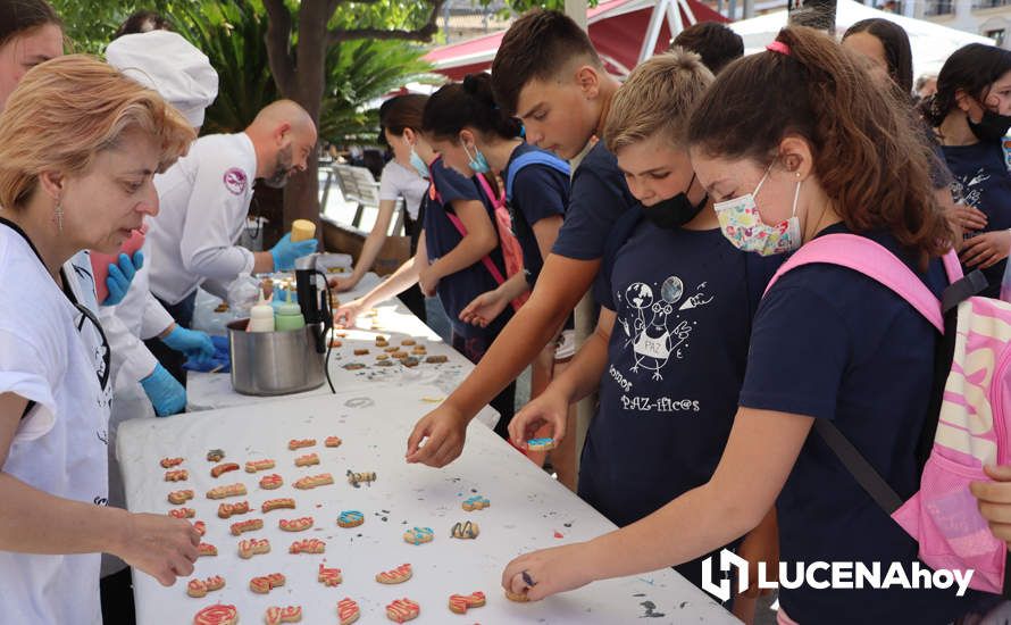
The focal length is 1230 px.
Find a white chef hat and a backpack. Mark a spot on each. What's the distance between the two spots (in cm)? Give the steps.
White chef hat: at (168, 69), depth ≈ 278.8 cm
Backpack: at (953, 411), depth ≈ 140.6 cm
Gap across the image ≈ 143.4 cm
Depth gap = 278.8 - 140.6 = 138.2 cm
Distance = √(gap across the image² + depth gap²) = √(143.4² + 138.2²) = 199.2 cm
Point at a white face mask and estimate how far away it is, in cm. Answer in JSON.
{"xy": [754, 227], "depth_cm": 153.2}
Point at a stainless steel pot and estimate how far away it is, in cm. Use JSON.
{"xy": [275, 360], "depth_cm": 240.5}
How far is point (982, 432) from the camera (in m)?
1.389
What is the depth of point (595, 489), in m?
1.973
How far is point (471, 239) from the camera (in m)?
2.937
